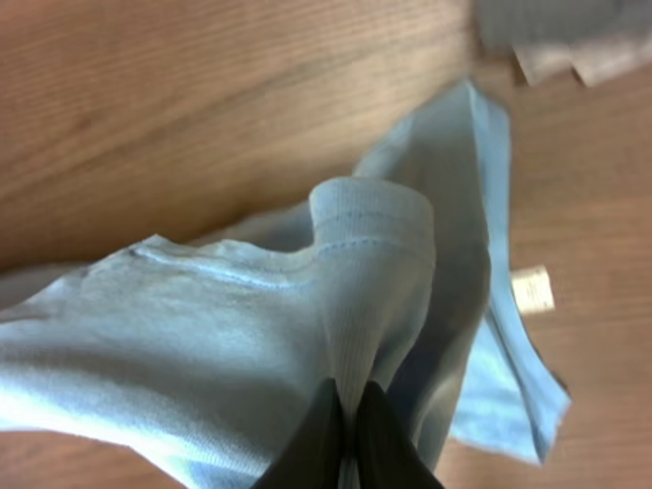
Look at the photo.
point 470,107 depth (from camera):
0.25 m
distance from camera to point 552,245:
0.27 m
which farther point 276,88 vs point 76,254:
Point 76,254
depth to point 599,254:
0.26 m
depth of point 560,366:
0.29 m
